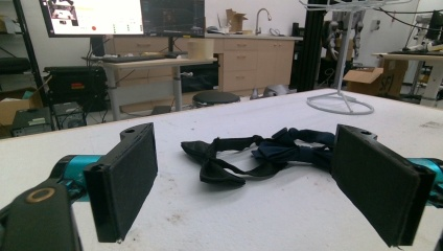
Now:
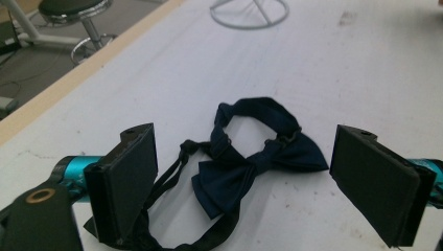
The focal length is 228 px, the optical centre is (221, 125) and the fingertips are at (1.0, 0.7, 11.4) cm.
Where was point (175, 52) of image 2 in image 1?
[271, 110]
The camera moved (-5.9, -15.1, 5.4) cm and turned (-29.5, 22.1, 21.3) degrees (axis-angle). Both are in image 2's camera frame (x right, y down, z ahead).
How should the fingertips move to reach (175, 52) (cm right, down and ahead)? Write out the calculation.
Match in image 1: (271, 110)
Lens distortion: small
Without the rotation = (271, 110) rotated by (29.5, -22.1, -21.3) degrees = (146, -27)
Shift in y = -27 - 52 = -79 px
Pixels from centre = -27 - 125 = -152 px
Depth = (focal length * move down - pixels from centre * move ahead) / shift = (228 * (-15.1) - (-152) * 5.4) / (-79) = (-3442.8 - (-820.8)) / (-79) = -2622 / (-79) = 33.2 cm
Right of the camera = (x - centre x) * depth / focal length = (175 - 221) * 33.2 / 228 = -6.7 cm
Down from the camera = (y - centre y) * depth / focal length = (52 - 125) * 33.2 / 228 = -10.6 cm
Offset = (right, down, depth) - fingertips = (-6.7, -10.6, 33.2) - (1.0, 0.7, 11.4) = (-7.7, -11.3, 21.8) cm
Between the fingers? no
